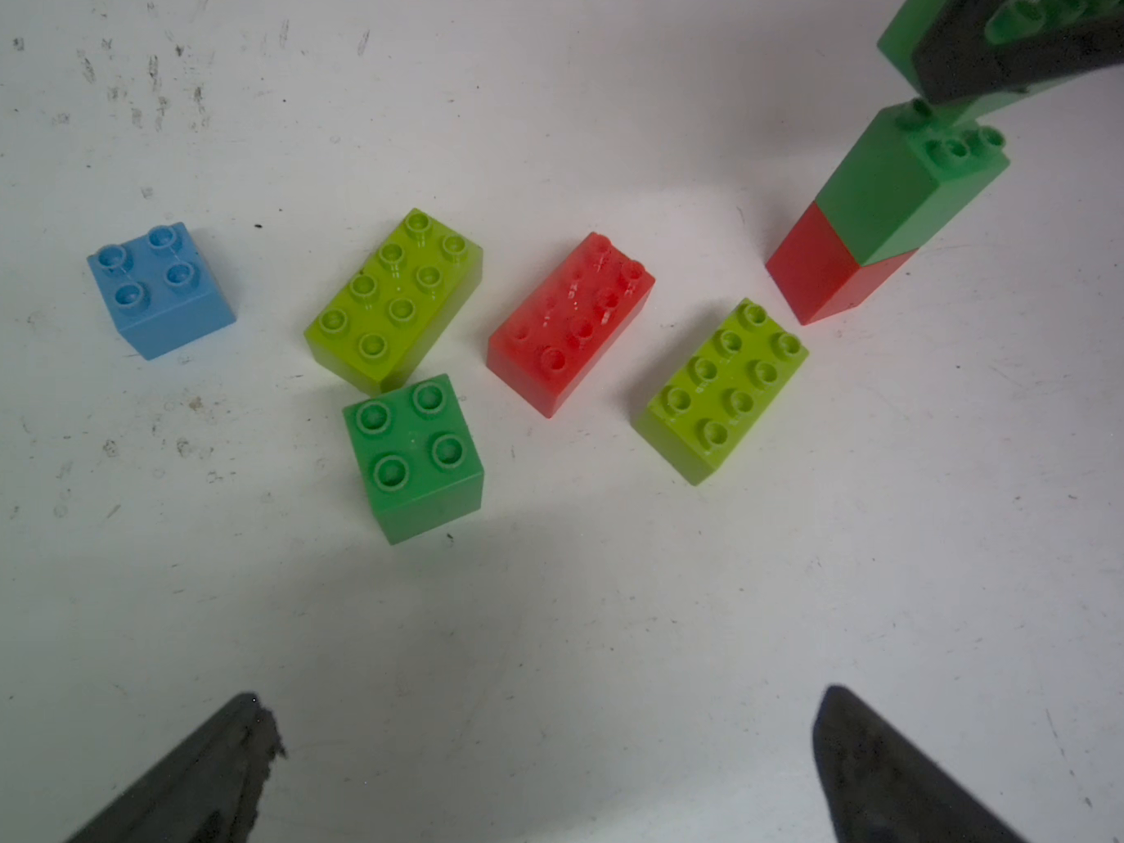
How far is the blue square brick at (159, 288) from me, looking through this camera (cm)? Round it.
18cm.
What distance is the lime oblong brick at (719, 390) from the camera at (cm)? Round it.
20cm.
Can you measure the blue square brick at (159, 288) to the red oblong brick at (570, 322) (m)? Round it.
0.14m.
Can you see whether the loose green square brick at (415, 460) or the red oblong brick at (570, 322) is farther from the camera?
The red oblong brick.
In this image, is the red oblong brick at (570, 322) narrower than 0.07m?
Yes.
